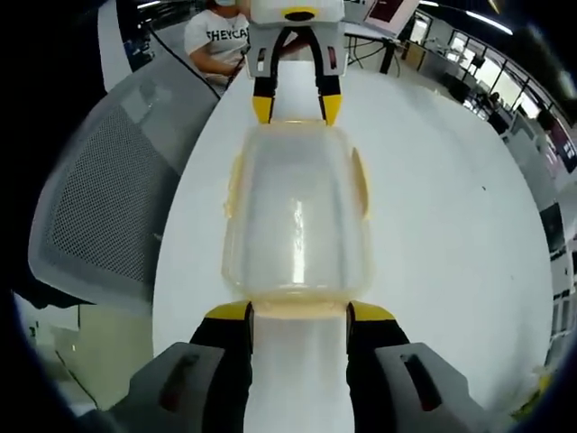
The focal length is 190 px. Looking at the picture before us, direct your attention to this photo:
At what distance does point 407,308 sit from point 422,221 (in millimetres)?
123

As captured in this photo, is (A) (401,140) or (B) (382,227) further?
(A) (401,140)

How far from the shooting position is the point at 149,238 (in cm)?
21.0

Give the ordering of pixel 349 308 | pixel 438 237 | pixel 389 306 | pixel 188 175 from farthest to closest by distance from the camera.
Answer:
1. pixel 188 175
2. pixel 438 237
3. pixel 389 306
4. pixel 349 308

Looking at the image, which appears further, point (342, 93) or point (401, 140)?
point (342, 93)

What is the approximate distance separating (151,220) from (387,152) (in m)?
0.386

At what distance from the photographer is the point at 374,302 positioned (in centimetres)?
18.1

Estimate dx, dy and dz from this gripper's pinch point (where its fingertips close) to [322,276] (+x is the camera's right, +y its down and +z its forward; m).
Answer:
(0.015, -0.001, 0.050)

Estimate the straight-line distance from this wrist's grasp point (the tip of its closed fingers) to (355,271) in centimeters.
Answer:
7.7

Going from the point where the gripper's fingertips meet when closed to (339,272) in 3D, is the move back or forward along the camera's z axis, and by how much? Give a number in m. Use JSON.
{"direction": "forward", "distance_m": 0.053}

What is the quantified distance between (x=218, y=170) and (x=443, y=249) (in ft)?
1.117

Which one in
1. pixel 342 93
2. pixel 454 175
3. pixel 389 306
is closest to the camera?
pixel 389 306

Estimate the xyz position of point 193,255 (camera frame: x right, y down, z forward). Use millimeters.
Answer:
(-119, 42, 198)

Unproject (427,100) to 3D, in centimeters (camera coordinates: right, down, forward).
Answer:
(44.4, -39.9, 43.0)

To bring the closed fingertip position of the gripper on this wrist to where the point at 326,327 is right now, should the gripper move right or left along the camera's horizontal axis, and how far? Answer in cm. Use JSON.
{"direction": "right", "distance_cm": 2.1}

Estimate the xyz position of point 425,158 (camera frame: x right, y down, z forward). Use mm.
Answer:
(243, -115, 284)

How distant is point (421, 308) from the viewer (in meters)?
0.175

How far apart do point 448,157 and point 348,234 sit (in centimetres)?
32.7

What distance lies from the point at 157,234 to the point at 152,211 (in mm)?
36

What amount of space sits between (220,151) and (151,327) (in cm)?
27.2

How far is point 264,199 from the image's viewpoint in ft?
0.715

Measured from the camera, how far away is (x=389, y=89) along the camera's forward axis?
1.362 ft

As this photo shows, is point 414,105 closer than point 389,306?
No

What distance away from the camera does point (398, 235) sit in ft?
0.708

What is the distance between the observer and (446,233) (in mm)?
219

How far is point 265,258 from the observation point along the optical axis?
0.185 meters

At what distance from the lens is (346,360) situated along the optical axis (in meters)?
0.153
